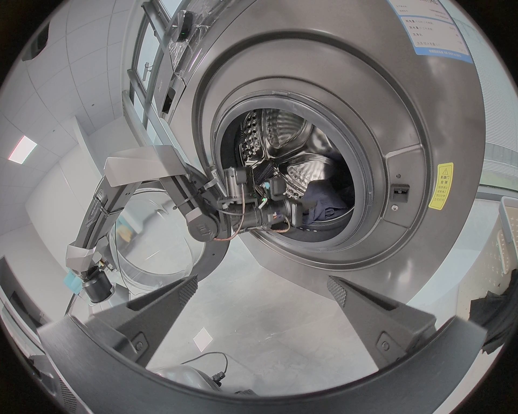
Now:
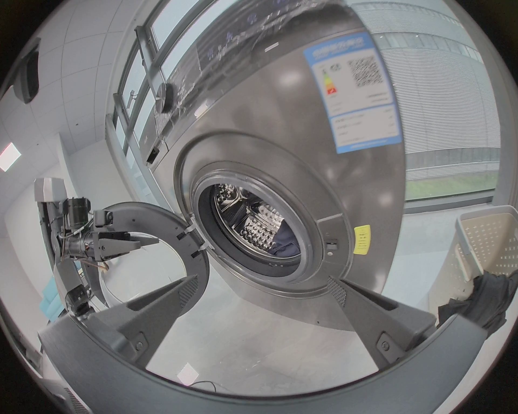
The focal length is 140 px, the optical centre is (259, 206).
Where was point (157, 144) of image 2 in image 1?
[173, 84]
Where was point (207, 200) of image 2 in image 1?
[231, 145]
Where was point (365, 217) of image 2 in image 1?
[450, 152]
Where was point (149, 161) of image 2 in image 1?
[164, 111]
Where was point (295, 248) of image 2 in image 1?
[333, 211]
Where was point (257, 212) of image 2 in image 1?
[286, 173]
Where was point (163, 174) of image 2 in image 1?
[180, 122]
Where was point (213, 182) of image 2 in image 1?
[241, 112]
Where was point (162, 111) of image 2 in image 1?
[178, 39]
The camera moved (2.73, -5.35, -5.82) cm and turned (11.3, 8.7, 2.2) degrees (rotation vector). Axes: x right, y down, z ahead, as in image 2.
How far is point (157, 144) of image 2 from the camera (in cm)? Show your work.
Match in image 1: (173, 84)
Lens distortion: too large to triangulate
Estimated depth ≈ 27.1 cm
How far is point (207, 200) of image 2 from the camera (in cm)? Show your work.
Match in image 1: (231, 145)
Lens distortion: small
Without the rotation = (231, 145) rotated by (-11.3, -8.7, -2.2) degrees = (209, 175)
Parallax in y = 175 - 200 = -25 px
Pixels from centre = 175 - 206 = -31 px
Depth = (focal length * move down - pixels from centre * move ahead) / parallax = (140 * (-5.35) - (-31) * (-5.82)) / (-25) = (-749 - 180.42) / (-25) = -929.42 / (-25) = 37.2 cm
